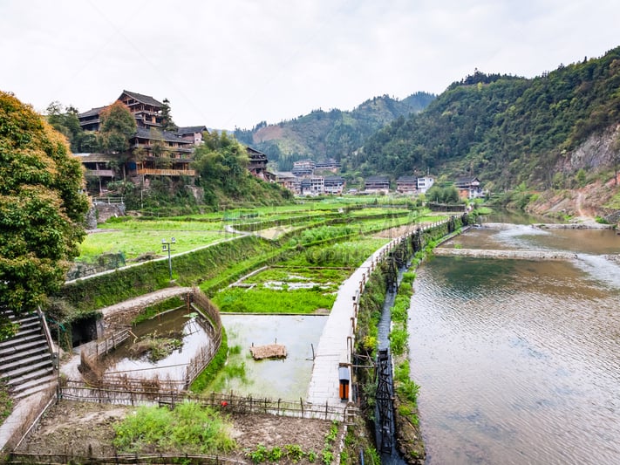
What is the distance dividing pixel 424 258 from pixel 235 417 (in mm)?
30652

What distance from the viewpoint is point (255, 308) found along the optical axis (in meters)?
20.8

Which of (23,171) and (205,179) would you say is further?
(205,179)

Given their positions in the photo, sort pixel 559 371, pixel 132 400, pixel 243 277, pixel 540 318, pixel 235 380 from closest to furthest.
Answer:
pixel 132 400 < pixel 235 380 < pixel 559 371 < pixel 540 318 < pixel 243 277

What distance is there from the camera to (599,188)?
66993 mm

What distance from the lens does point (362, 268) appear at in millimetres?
27816

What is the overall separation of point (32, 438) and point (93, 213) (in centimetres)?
2970

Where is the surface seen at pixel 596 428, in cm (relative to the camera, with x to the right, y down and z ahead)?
(936, 640, 1241)

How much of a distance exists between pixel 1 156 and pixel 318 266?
22.6 meters

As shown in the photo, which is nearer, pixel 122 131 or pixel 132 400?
pixel 132 400

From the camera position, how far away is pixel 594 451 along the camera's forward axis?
1147 centimetres

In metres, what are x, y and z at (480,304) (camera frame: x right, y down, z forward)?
(10.73, 4.49, 24.07)

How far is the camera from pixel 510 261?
117 feet

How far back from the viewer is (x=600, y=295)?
81.8 feet

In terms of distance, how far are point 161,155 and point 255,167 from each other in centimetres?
2688

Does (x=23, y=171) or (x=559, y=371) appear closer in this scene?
(x=23, y=171)

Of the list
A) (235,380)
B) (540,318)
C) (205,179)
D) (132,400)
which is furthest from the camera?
(205,179)

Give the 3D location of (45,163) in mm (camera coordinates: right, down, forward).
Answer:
(-8149, -2127, 12195)

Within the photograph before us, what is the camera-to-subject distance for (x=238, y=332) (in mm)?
17842

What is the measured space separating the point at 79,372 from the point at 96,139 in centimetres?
3829

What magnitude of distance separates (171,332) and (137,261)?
591 centimetres

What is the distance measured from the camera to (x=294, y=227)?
42904 mm

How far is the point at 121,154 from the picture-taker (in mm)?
44482
